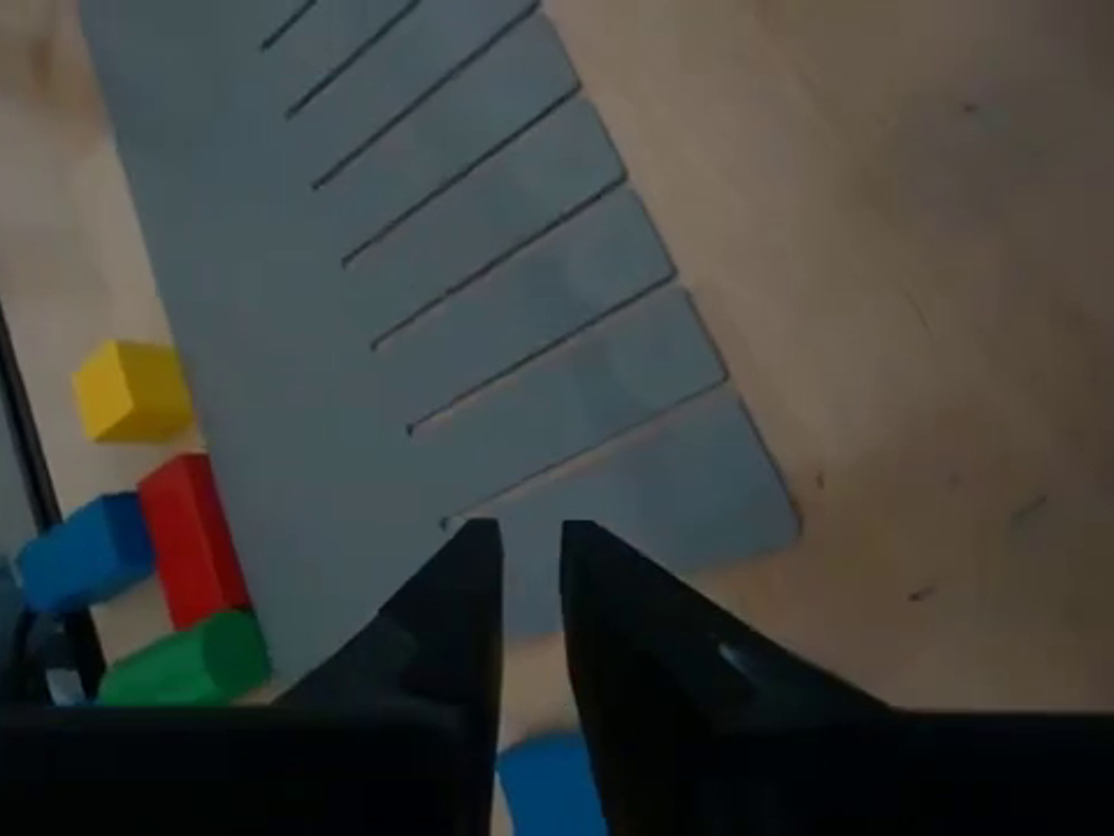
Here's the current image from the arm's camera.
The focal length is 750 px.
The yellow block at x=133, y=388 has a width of 0.043 metres.
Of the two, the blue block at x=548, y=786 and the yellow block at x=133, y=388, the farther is the yellow block.
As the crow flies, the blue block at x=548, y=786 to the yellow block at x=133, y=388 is 0.194 metres.
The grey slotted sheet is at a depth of 0.228 metres.
